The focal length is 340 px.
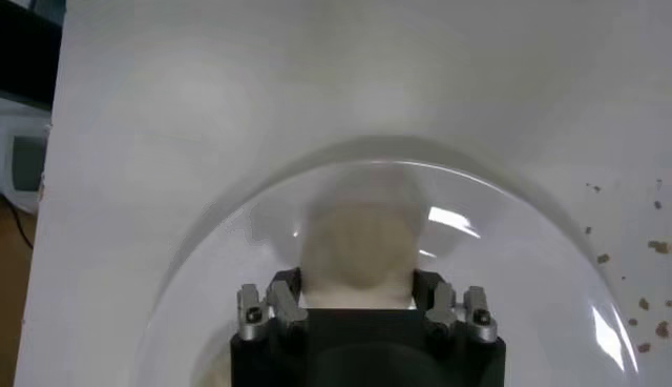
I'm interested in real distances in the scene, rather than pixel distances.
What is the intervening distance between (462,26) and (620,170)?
0.157m

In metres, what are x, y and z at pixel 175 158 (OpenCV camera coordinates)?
(-0.122, -0.027, 0.254)

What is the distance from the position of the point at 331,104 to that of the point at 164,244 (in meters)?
0.159

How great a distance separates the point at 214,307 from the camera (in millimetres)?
232

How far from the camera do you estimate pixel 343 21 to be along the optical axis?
0.263m

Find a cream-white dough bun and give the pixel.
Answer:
(359, 244)

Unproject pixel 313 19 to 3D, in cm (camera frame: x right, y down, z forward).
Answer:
(-2.0, -13.5, 26.3)

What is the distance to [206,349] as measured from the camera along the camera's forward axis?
232 millimetres

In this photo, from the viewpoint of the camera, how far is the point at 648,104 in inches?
9.98

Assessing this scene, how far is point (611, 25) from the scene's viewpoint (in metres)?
0.260

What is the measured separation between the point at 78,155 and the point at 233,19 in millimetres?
156

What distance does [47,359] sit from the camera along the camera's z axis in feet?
0.786

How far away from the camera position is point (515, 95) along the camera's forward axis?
10.05 inches

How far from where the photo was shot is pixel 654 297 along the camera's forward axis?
24.0 cm

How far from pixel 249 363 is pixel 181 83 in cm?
21.4
